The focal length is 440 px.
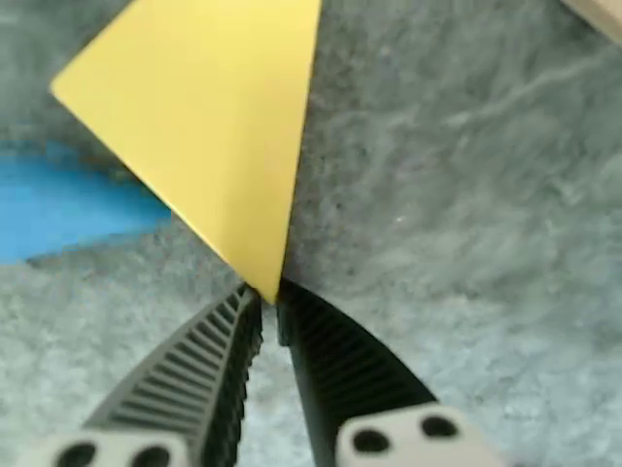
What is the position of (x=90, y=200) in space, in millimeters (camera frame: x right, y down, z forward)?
(-51, -8, 102)

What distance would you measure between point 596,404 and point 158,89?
168 millimetres

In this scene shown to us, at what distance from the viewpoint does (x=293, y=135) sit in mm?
102

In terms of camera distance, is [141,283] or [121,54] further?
[141,283]

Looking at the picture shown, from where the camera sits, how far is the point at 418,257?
121mm

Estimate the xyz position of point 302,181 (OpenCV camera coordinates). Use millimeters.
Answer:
(-2, -13, 110)

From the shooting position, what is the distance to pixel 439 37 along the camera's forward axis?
9.6 cm

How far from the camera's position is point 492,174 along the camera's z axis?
11.2cm

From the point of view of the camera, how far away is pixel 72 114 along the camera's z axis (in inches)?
3.96

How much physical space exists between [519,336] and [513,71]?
78mm

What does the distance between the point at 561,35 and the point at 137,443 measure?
117 mm

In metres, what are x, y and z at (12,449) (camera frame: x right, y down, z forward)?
(-0.099, 0.071, 0.145)

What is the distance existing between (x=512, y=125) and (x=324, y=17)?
0.169ft

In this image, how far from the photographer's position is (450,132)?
10.6cm

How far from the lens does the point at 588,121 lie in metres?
0.11

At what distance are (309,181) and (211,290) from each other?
42mm

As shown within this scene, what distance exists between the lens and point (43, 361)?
130 mm

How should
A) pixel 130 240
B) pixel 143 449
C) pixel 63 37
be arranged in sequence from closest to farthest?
pixel 143 449
pixel 63 37
pixel 130 240

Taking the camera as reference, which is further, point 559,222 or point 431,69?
point 559,222

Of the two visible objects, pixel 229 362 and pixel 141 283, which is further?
pixel 141 283

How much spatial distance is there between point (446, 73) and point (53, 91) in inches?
3.43

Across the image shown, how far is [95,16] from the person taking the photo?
0.09 meters

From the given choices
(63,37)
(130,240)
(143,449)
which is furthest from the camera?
(130,240)
